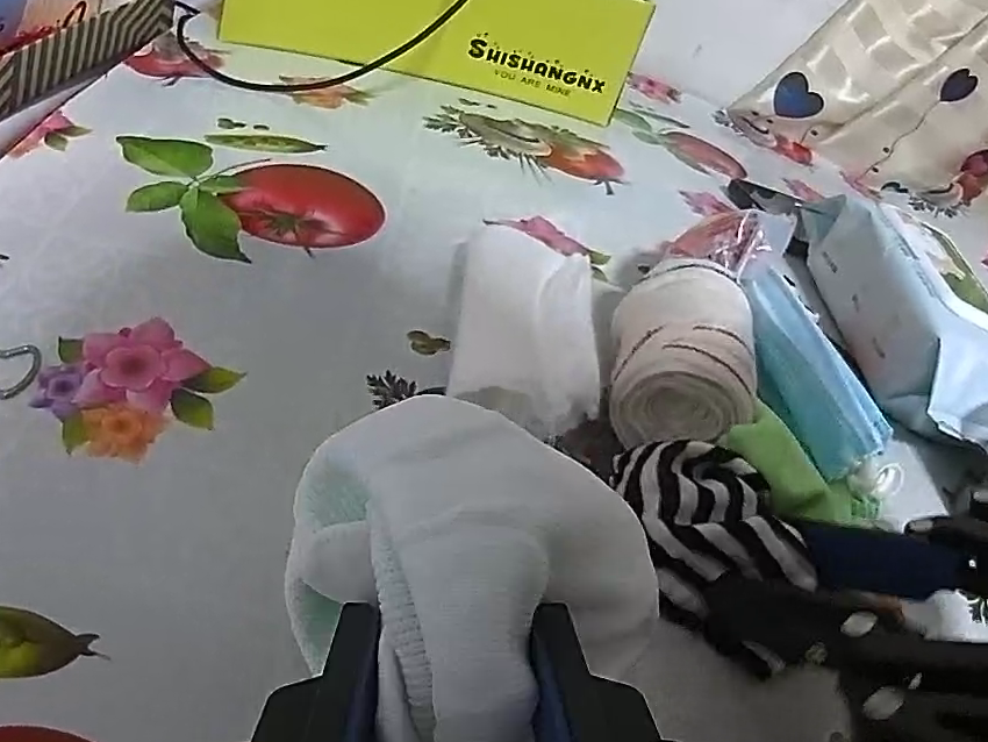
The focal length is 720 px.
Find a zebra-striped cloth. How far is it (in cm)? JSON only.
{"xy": [699, 500], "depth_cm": 17.9}
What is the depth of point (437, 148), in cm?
34.3
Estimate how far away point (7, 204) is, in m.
0.229
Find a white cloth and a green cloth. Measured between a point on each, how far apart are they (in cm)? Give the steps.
White cloth: at (435, 511), depth: about 10.7 cm
Green cloth: at (764, 443), depth: about 18.9 cm
Gap across the image: about 9.2 cm
Depth gap = 18.9 - 10.7 = 8.2 cm
Total distance = sqrt(gap across the image^2 + depth gap^2) = sqrt(9.2^2 + 8.2^2) = 12.3 cm
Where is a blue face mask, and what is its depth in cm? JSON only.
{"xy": [809, 385], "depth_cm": 23.4}
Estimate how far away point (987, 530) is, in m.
0.150
